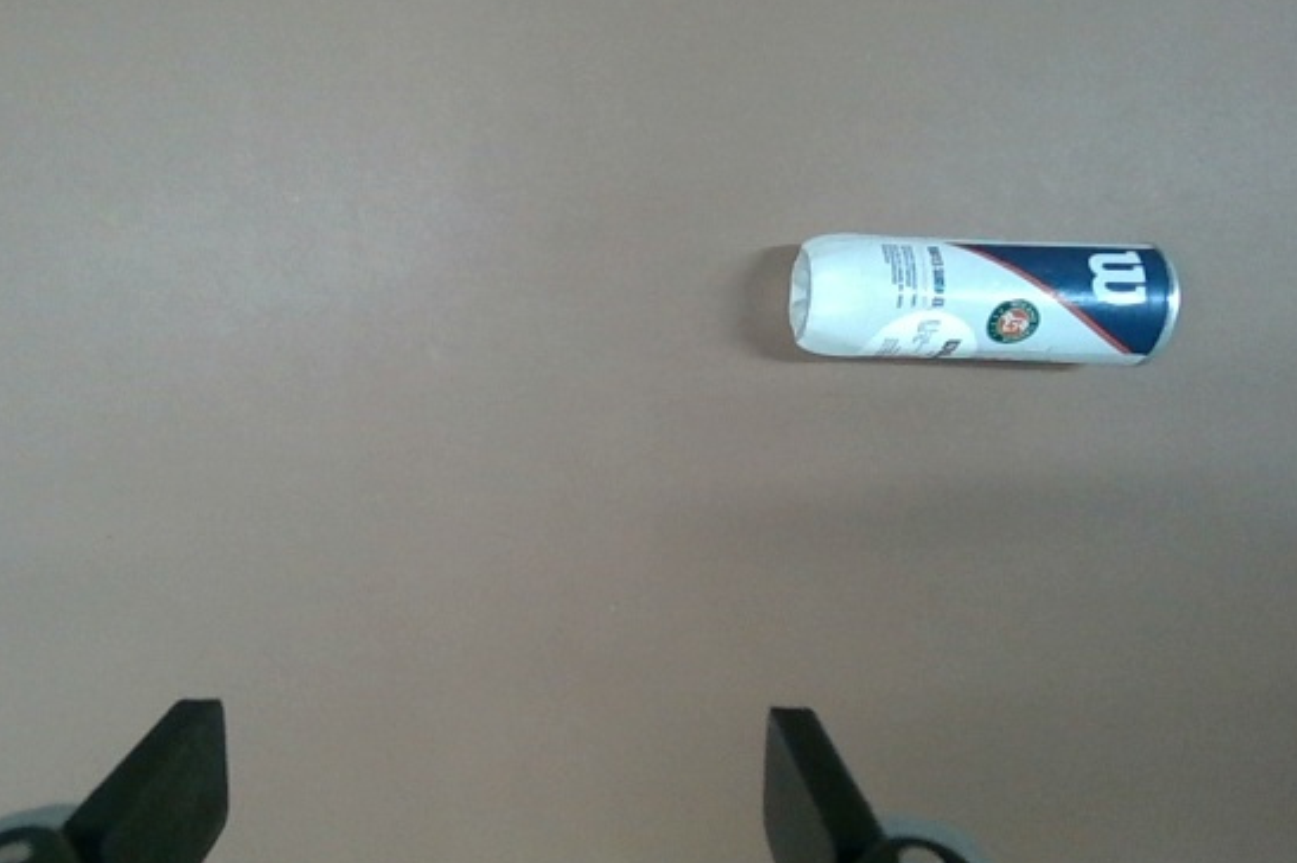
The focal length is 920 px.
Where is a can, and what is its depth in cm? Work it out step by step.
Position in the image: (887, 297)
Opposite edges: (790, 292), (1176, 308)
Size in pixels = √((1176 − 790)² + (308 − 292)²) = 386 px
True size ≈ 22.1 cm
Depth = focal length × true size / size in pixels = 920 × 22.1 / 386 = 52.7 cm
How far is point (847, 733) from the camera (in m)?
0.646
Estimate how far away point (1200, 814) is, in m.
0.644
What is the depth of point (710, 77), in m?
0.596
